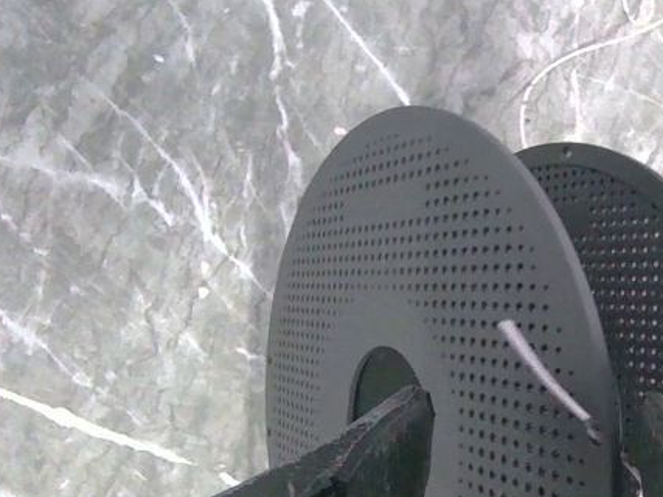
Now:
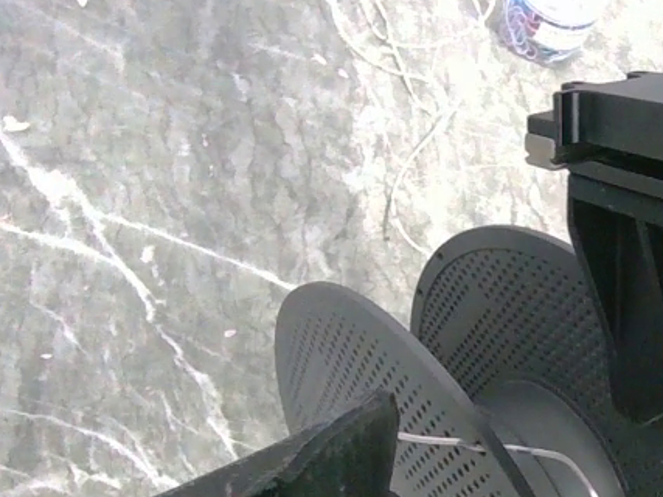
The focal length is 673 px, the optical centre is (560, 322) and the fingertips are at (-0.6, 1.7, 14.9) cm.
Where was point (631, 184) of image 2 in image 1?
out of view
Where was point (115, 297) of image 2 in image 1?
[249, 35]
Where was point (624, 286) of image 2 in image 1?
out of view
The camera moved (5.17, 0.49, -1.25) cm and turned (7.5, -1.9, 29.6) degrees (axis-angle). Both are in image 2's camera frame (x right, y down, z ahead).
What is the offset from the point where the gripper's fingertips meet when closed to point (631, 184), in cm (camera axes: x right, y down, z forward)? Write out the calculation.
Same point in image 1: out of view, so can't triangulate
Depth ≈ 14.1 cm
Right of the camera = (x - centre x) * depth / focal length = (631 - 560) * 14.1 / 673 = 1.5 cm
Down from the camera = (y - centre y) * depth / focal length = (184 - 322) * 14.1 / 673 = -2.9 cm
Offset = (right, down, depth) - fingertips = (1.5, -2.9, 14.1) - (-0.6, 1.7, 14.9) = (2.1, -4.6, -0.8) cm
Between the fingers? no
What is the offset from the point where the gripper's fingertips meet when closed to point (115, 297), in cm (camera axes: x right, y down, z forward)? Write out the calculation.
Same point in image 1: (249, 35)
Lens distortion: small
Without the rotation = (249, 35) rotated by (-7.5, 1.9, -29.6) degrees = (209, 308)
Parallax in x = 209 - 115 = 94 px
Pixels from centre = 209 - 560 = -351 px
Depth = (focal length * move right - pixels from centre * move ahead) / parallax = (673 * 5.17 - (-351) * (-1.25)) / 94 = (3479.41 - 438.75) / 94 = 3040.66 / 94 = 32.3 cm
Right of the camera ≈ -21.6 cm
Down from the camera ≈ -1.2 cm
Offset = (right, down, depth) - fingertips = (-21.6, -1.2, 32.3) - (-0.6, 1.7, 14.9) = (-21.0, -2.9, 17.4) cm
Between the fingers? no
